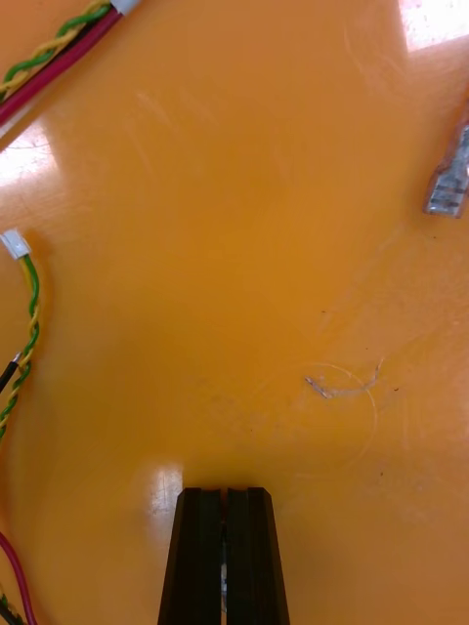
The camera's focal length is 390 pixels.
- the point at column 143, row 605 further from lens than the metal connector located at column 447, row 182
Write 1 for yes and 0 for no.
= 1
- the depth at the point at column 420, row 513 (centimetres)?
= 9.9
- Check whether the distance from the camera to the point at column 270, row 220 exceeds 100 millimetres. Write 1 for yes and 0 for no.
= 0
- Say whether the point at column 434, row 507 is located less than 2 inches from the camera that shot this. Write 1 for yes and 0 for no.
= 0
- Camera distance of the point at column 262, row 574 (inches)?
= 3.1
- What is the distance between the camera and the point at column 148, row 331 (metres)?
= 0.088
